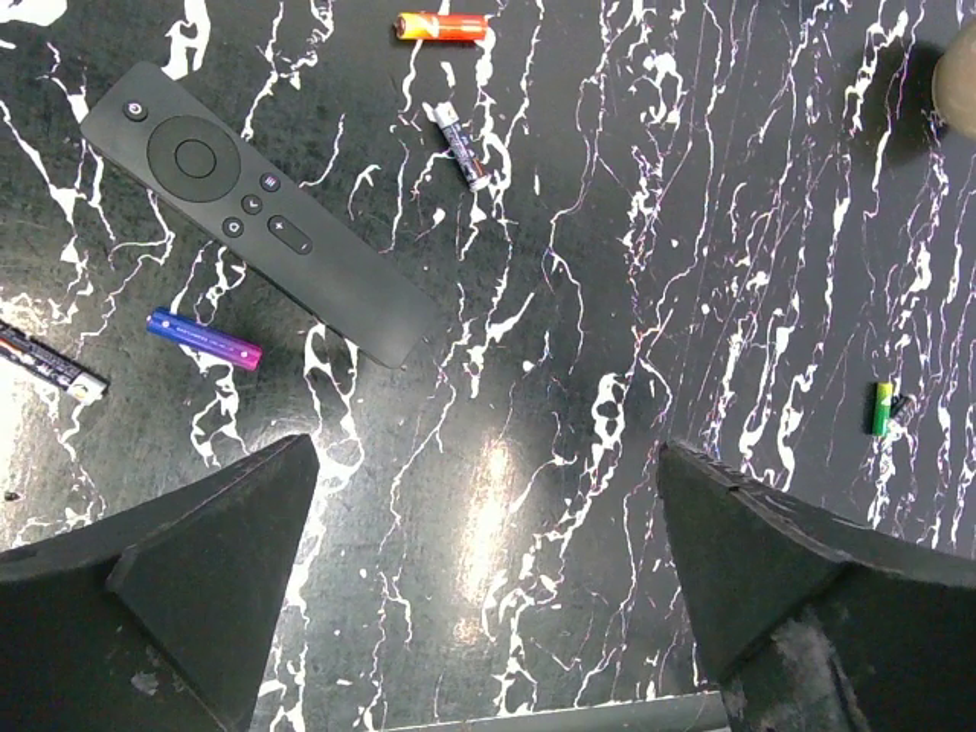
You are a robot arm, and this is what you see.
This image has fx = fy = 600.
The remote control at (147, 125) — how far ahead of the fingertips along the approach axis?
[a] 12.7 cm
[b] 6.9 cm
a
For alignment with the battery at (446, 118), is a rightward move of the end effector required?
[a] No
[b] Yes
a
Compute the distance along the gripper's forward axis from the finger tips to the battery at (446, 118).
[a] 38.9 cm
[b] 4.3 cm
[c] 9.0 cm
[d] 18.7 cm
d
